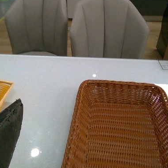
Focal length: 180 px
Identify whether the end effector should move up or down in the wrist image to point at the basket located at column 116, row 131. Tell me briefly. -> Needs to go down.
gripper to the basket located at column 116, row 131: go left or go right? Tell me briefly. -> Looks like right.
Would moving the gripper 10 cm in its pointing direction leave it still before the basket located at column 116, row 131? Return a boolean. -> true
